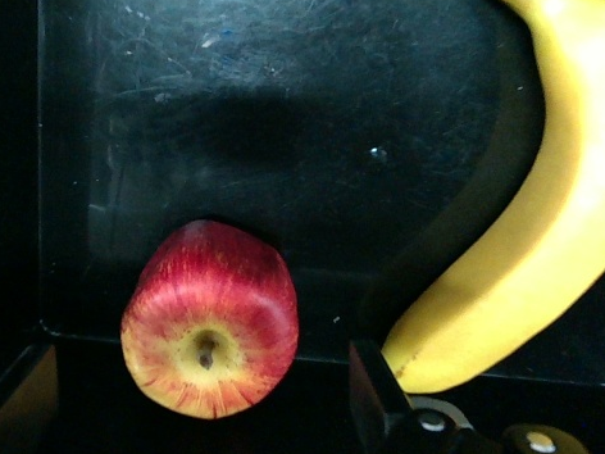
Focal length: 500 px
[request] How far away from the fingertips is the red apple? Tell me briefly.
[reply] 0.5 inches, roughly.
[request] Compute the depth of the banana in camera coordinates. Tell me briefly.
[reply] Roughly 7.6 inches.
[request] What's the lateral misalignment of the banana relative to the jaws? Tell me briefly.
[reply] 5.3 inches to the right, approximately.
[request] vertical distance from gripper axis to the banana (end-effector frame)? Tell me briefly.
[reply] I'd say 1.4 inches up.
